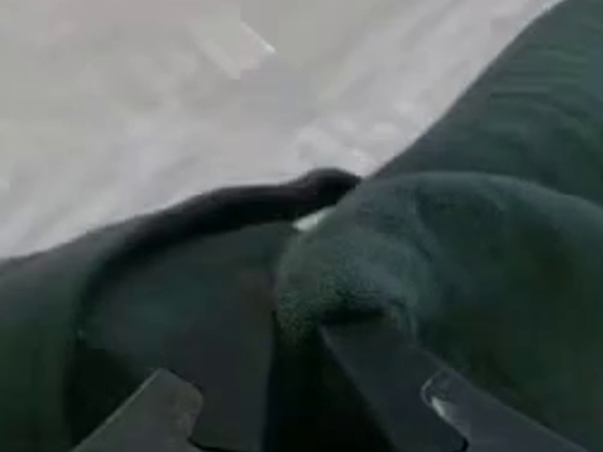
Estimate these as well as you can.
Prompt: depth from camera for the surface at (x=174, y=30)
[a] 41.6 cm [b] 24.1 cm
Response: [b]

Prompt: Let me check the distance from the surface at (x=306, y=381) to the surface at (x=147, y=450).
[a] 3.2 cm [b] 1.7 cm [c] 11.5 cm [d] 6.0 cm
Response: [a]

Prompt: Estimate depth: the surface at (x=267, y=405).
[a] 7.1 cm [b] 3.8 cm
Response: [a]

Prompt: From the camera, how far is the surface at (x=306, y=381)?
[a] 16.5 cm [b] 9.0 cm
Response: [b]

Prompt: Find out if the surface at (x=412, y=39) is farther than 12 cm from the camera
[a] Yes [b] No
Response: [a]

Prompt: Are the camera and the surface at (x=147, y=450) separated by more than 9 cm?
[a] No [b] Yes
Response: [a]

